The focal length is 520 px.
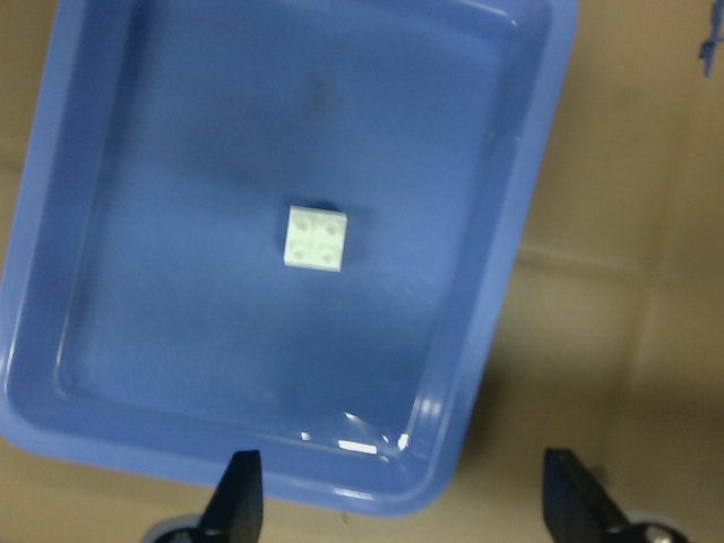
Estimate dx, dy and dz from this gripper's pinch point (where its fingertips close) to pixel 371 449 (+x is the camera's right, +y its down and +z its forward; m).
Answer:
(-0.009, 0.057, 0.177)

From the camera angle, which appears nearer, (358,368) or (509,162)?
(509,162)

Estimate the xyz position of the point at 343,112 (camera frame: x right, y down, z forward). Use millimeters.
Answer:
(-15, -98, 325)

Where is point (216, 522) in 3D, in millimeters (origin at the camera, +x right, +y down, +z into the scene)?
(-32, 54, 112)

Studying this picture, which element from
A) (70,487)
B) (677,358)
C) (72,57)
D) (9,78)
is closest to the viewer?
(72,57)

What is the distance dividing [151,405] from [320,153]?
0.615ft

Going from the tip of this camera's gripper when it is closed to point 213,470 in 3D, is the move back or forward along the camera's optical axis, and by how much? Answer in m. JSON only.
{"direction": "forward", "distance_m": 0.129}

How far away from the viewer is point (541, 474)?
377 mm

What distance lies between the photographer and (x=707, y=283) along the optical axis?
1.201ft

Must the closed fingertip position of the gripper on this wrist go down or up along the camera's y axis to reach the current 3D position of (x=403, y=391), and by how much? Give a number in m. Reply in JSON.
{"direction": "down", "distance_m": 0.022}

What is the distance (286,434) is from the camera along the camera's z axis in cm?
32.7

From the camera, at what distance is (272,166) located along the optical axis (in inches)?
12.77

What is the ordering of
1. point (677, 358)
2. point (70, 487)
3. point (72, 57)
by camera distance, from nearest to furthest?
1. point (72, 57)
2. point (70, 487)
3. point (677, 358)

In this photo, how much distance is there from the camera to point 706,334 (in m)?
0.370

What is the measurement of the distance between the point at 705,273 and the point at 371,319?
23.7 centimetres

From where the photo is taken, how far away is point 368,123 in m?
0.327

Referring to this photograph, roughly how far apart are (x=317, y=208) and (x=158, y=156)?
100 mm

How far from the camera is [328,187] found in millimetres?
329

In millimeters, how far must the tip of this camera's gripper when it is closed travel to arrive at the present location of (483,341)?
159

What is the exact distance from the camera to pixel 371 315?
1.126ft

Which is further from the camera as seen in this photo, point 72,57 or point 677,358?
point 677,358

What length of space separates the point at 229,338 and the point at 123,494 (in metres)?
0.125

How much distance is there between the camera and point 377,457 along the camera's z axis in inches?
13.09

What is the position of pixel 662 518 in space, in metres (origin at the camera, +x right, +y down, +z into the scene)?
(0.217, 0.183, 0.383)

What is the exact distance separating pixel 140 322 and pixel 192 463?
0.311 ft

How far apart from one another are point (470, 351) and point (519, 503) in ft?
0.467

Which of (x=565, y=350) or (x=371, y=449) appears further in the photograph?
(x=565, y=350)
